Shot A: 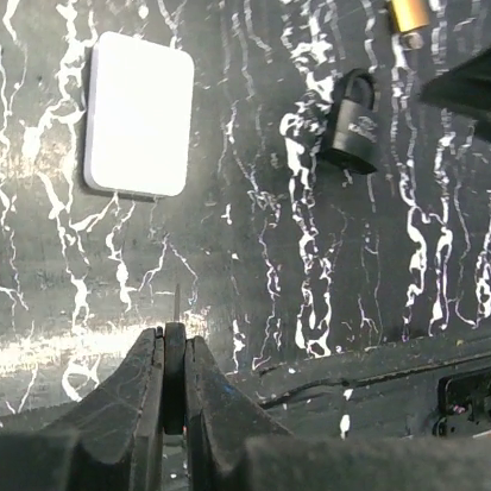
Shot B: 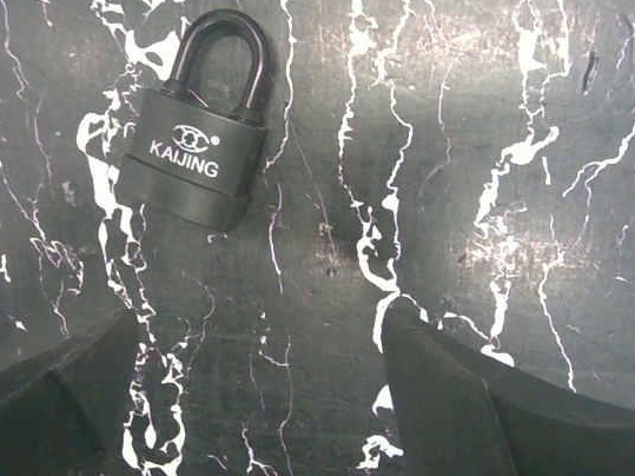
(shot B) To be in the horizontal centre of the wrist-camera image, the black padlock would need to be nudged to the right.
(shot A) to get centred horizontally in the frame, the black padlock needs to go left.
